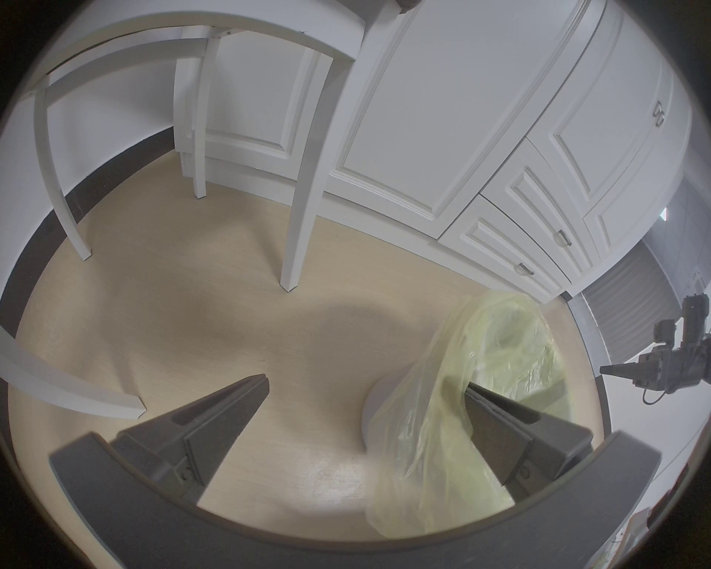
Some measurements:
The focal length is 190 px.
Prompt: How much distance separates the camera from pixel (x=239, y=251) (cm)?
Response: 36

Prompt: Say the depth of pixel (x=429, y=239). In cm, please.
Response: 55

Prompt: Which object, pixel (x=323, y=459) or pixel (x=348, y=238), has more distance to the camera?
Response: pixel (x=348, y=238)

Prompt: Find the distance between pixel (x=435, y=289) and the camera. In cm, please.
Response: 55

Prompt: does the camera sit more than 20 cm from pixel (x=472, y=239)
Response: yep

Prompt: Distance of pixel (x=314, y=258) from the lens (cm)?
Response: 43

